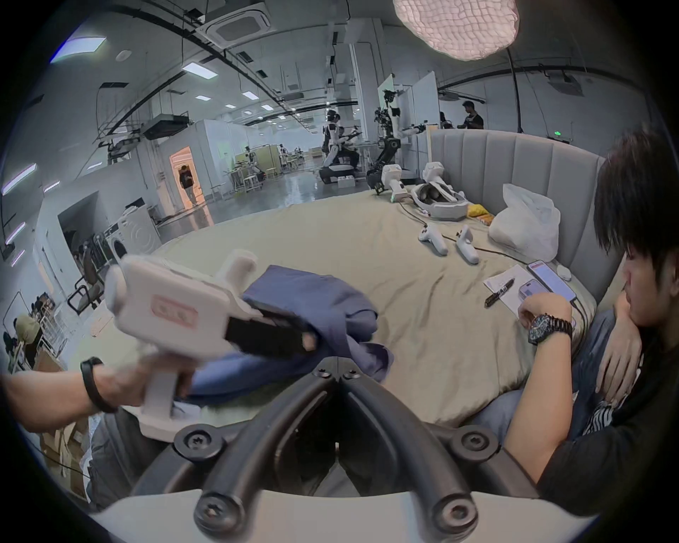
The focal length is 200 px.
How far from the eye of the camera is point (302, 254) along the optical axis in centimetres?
60.0

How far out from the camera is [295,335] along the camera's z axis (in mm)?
206

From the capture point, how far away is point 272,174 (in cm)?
623.0

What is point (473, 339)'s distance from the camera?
283mm

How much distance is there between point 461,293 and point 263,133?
8.218m

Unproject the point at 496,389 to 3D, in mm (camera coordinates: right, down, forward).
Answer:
(233, 175, 202)

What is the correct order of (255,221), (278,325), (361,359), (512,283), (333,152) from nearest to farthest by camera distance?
(278,325) → (361,359) → (512,283) → (255,221) → (333,152)

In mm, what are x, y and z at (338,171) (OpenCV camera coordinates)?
(-21, -1985, 3671)

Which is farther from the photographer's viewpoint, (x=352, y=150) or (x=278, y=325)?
(x=352, y=150)

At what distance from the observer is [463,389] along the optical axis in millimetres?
222

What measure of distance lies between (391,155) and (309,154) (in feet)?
15.851

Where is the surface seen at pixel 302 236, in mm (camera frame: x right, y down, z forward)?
(-133, -126, 707)

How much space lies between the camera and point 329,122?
126.97 inches

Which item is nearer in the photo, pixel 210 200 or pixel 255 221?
pixel 255 221

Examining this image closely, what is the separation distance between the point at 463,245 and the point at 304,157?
7.101 metres

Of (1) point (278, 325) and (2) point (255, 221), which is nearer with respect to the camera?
(1) point (278, 325)

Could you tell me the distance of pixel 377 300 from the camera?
1.314 feet

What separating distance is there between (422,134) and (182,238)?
11.283 ft

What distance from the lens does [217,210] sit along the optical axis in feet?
13.675

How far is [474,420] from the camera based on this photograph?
7.25 inches

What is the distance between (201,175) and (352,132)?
5636mm

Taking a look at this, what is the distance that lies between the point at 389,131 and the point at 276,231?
2419 millimetres

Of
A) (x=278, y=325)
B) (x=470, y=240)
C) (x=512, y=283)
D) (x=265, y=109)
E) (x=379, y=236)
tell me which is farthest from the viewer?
(x=265, y=109)
